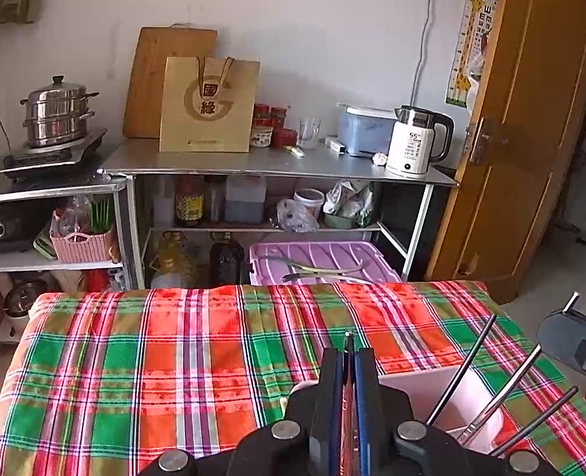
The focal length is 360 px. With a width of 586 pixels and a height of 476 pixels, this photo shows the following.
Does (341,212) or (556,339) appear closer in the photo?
(556,339)

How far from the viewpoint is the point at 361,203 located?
1.536 m

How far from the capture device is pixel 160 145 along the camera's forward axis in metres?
1.121

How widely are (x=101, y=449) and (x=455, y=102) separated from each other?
1.828 m

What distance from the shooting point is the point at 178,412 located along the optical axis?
0.339m

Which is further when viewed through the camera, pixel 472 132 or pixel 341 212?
pixel 341 212

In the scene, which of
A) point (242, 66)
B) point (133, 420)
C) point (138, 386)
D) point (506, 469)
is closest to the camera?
point (506, 469)

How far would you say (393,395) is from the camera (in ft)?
0.290

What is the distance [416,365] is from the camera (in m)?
0.435

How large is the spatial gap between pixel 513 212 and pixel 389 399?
66.19 inches

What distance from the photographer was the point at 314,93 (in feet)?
4.672

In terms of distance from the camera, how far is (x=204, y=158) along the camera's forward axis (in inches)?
43.83

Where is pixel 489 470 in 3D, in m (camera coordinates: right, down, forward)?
(0.040, 0.050, 0.057)

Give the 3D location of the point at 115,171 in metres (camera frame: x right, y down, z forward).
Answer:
(-0.520, -0.196, 0.949)

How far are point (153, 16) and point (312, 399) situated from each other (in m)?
1.502

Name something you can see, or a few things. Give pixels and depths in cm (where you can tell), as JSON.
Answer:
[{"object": "thin chopstick", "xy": [348, 345]}, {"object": "plaid tablecloth", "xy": [149, 383], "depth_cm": 36.9}, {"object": "wooden door", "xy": [520, 100], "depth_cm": 115.1}, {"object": "steamer pot", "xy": [58, 112], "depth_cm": 94.6}, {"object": "kettle", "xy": [417, 142], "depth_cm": 112.4}, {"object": "paper bag", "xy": [208, 106], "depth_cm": 111.3}]

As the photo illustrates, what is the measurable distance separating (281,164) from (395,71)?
2.474 ft

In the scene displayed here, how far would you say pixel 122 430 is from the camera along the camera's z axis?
305mm
